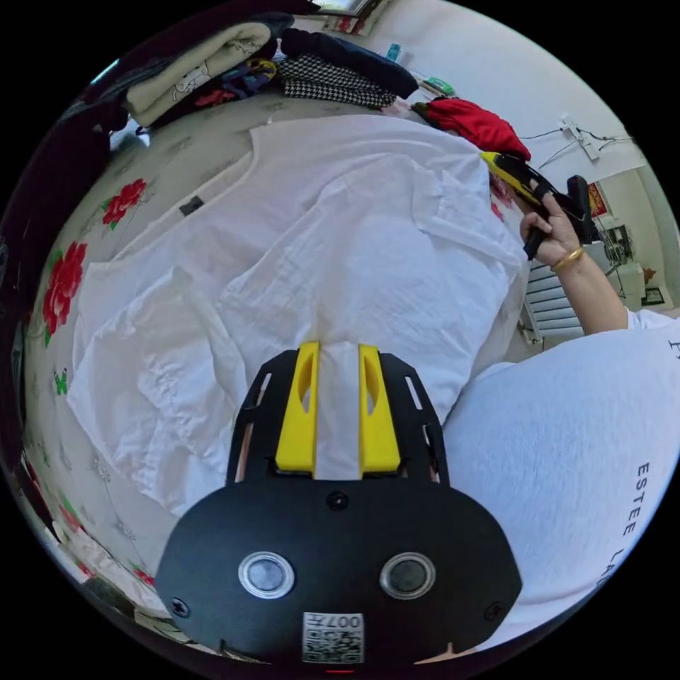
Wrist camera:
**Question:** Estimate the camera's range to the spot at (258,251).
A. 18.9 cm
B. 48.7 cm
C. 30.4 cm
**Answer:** A

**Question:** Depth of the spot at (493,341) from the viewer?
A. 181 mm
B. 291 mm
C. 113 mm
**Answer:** B

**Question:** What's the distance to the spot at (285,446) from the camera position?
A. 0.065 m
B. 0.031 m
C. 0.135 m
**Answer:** A

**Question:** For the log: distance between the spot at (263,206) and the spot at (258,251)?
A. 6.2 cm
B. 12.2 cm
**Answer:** A

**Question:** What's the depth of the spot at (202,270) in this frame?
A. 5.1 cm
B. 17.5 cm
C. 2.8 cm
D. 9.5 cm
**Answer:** B

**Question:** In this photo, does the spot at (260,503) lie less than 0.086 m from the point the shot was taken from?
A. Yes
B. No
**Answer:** A

